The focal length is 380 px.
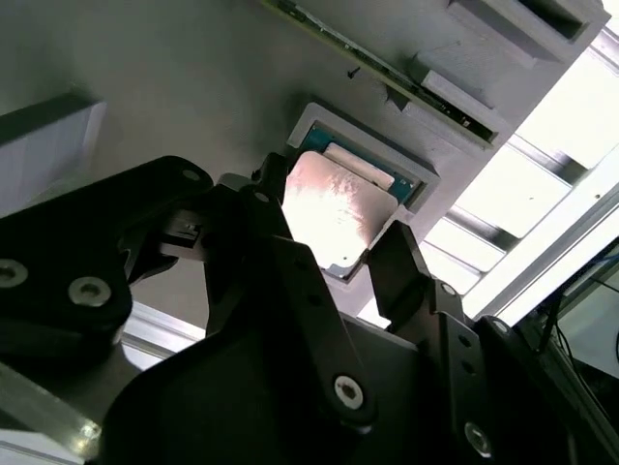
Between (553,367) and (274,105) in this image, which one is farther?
(553,367)

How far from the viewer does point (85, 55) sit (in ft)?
0.451

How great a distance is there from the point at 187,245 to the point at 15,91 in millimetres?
104

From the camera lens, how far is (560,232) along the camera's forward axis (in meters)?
0.175

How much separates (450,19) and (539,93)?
0.043m

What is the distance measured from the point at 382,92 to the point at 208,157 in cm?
7.3

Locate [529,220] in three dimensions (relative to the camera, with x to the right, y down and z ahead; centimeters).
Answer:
(10.0, -0.4, 17.3)

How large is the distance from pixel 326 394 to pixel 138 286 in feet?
0.516

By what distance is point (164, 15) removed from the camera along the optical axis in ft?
0.426

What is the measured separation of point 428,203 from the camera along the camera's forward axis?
0.530ft

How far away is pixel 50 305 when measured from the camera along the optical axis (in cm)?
6.0

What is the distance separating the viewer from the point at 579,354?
1191mm

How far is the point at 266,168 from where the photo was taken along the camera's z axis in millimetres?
138

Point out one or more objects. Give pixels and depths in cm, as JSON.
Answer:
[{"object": "cpu", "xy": [333, 204], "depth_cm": 14.9}]

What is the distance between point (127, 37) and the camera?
0.134 meters

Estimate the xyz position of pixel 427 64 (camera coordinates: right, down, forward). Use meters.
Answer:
(0.042, -0.058, 0.134)

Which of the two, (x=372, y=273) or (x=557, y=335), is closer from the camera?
(x=372, y=273)

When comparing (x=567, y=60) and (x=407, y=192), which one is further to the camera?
(x=407, y=192)
